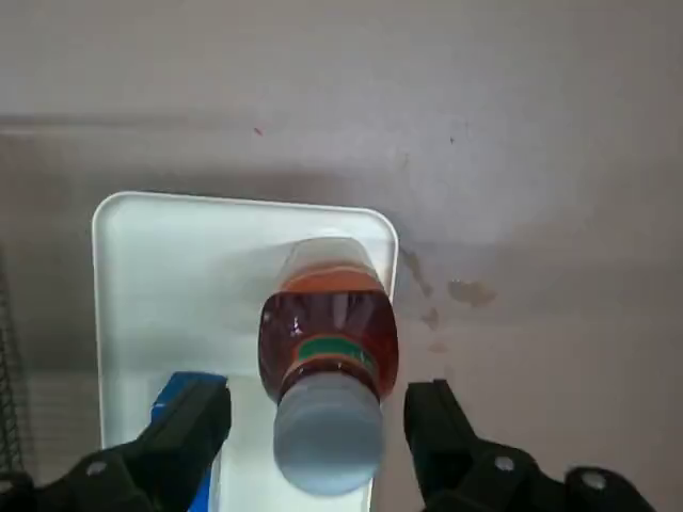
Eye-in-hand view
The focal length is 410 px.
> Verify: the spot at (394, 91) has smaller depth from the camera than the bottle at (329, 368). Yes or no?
no
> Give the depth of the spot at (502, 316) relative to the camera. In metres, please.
0.399 metres
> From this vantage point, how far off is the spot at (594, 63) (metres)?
0.352 metres
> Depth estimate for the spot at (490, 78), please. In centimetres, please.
35.1 centimetres
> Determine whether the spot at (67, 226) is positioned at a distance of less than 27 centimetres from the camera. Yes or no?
no
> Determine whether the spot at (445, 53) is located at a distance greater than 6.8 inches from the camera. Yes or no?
yes
